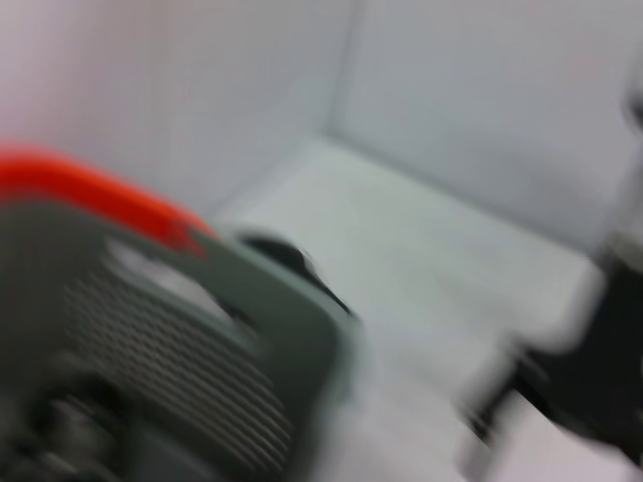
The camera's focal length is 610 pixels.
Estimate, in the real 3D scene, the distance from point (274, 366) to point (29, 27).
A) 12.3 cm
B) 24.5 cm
B
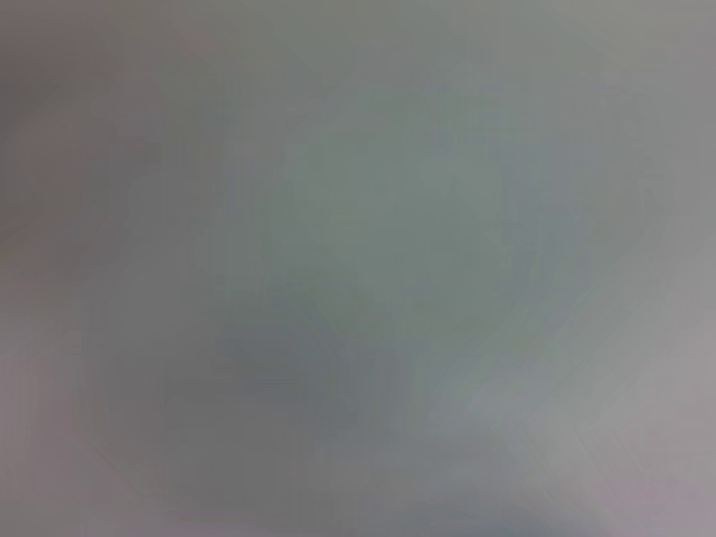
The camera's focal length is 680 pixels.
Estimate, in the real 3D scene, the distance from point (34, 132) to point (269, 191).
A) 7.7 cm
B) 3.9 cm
A
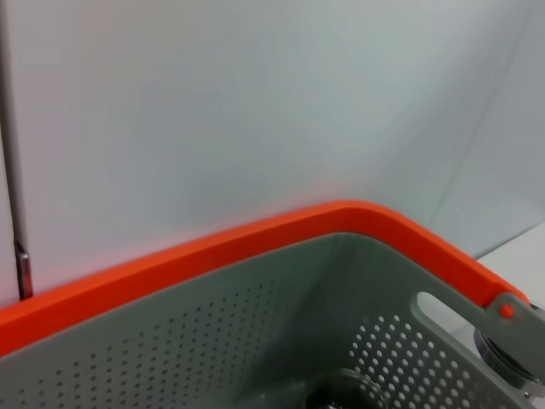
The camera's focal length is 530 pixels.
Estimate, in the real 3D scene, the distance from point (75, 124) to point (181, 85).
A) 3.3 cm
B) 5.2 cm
B
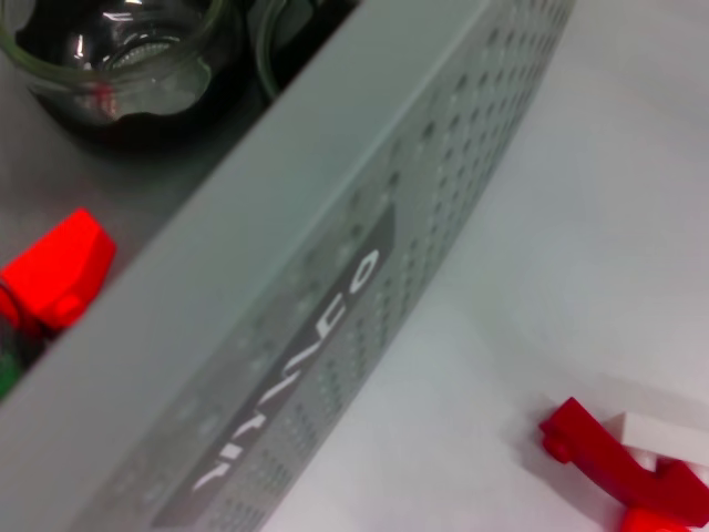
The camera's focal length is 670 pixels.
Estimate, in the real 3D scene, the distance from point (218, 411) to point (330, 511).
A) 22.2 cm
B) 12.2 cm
B
